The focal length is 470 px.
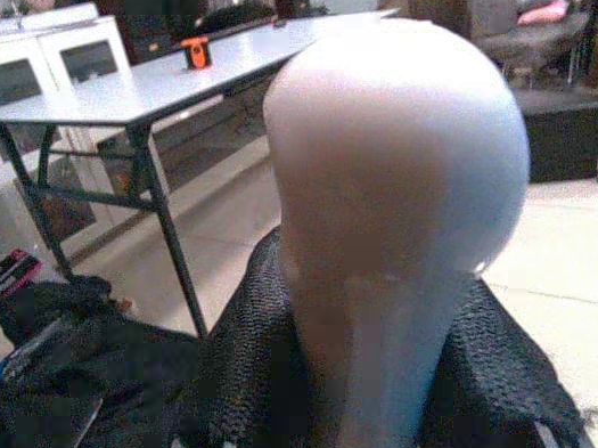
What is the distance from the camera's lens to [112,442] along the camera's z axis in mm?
747

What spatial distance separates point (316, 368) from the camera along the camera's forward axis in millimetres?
63

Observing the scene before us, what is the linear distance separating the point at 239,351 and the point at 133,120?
0.94 m

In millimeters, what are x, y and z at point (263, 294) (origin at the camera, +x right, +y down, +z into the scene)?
(-5, 10, 68)

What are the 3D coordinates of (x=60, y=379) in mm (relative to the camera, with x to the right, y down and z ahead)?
(-454, 295, 902)

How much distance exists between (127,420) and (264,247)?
835 millimetres

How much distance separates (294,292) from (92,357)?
1078mm

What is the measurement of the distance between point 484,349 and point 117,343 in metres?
1.08

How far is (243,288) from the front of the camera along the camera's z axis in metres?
0.07

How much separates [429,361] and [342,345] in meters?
0.01

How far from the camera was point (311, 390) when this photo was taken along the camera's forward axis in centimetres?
6.6

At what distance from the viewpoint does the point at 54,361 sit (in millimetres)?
1018

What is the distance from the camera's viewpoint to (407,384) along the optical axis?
0.200 ft

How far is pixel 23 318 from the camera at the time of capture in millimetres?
1115

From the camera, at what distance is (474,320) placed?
0.07 meters

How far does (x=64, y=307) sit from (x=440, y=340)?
1223 mm

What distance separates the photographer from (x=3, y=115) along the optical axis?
1.16 metres

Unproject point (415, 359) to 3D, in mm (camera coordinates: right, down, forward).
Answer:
(15, 17, 58)
